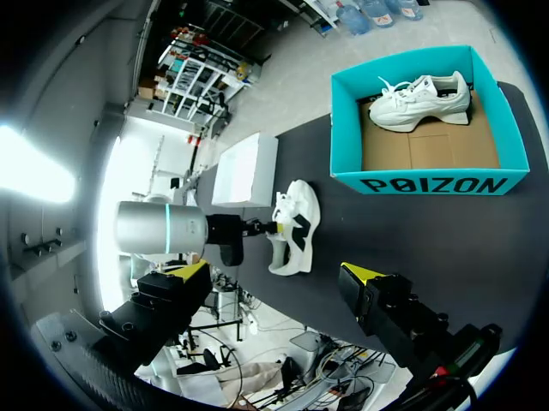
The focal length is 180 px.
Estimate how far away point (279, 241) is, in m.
0.512
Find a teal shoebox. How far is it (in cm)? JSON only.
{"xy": [357, 83], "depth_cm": 37.2}
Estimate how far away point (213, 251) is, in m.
1.073
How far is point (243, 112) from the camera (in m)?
3.000
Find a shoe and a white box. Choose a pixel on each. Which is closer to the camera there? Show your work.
Shoe: pixel (296, 213), depth ≈ 51.1 cm
White box: pixel (244, 179), depth ≈ 88.2 cm
Depths: 51.1 < 88.2
Answer: shoe
